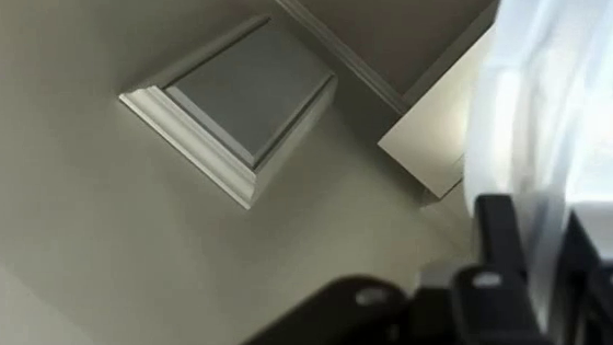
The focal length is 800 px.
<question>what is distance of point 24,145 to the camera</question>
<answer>About 7 ft</answer>
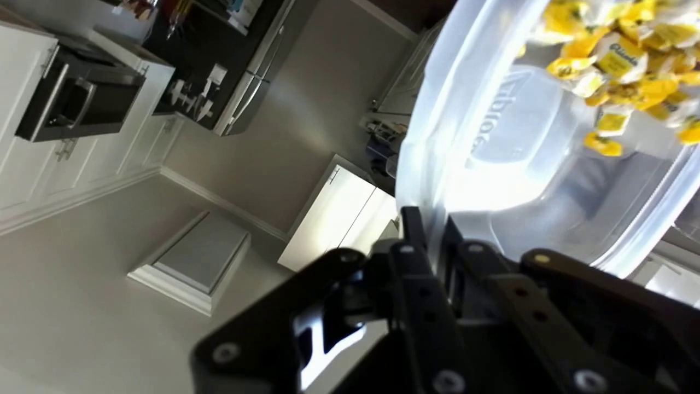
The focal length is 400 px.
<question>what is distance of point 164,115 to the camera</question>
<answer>About 10 ft</answer>
